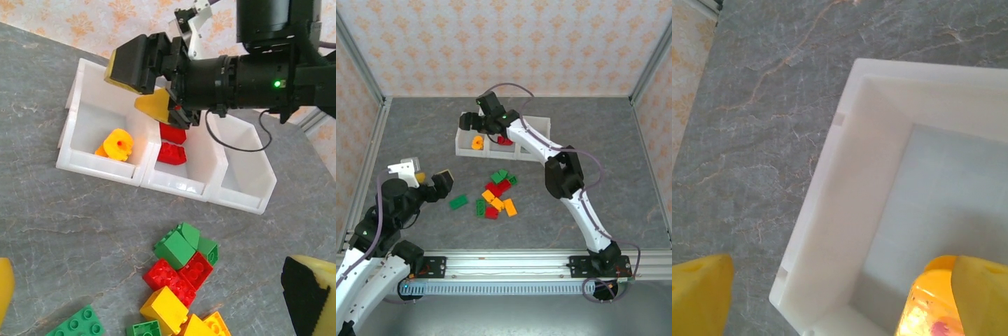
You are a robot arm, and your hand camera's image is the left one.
Quick sanity check: is the unsorted legos at <181, 283> closer than 20 inches to the end effector tips?
yes
How much reach is still needed along the approach axis to get level with the containers at <102, 170> in inches? Write numbers in words.
eleven inches
How far should the hand move laterally to line up with the containers at <102, 170> in inches? Write numbers in words.
two inches to the left
